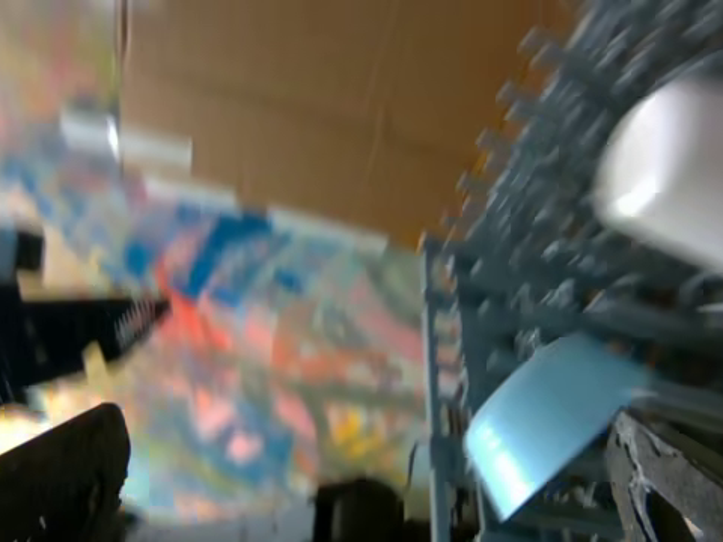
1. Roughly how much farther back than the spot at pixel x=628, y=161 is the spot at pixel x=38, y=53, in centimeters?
56.3
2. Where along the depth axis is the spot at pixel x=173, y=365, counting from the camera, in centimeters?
118.7
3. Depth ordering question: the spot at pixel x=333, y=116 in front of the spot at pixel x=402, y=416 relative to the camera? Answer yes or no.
Yes.
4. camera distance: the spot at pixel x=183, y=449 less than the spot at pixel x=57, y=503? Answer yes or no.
No.
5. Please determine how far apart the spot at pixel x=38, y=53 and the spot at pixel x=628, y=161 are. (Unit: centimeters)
88.6
